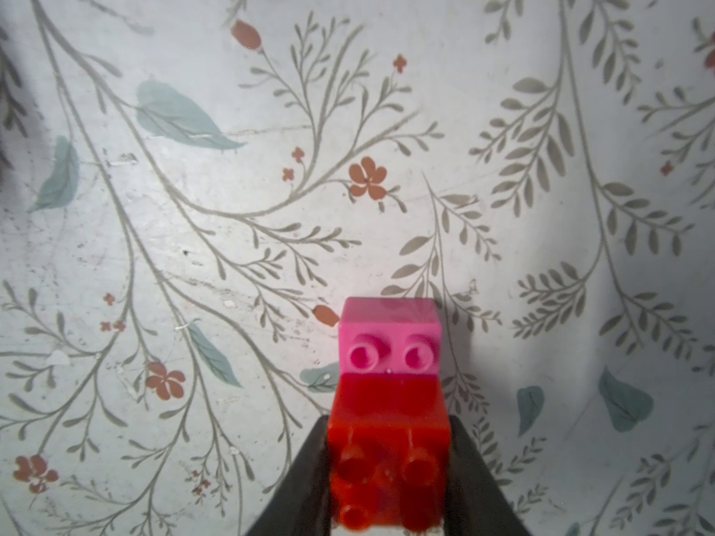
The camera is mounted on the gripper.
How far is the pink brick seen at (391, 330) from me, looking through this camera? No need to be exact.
4 in
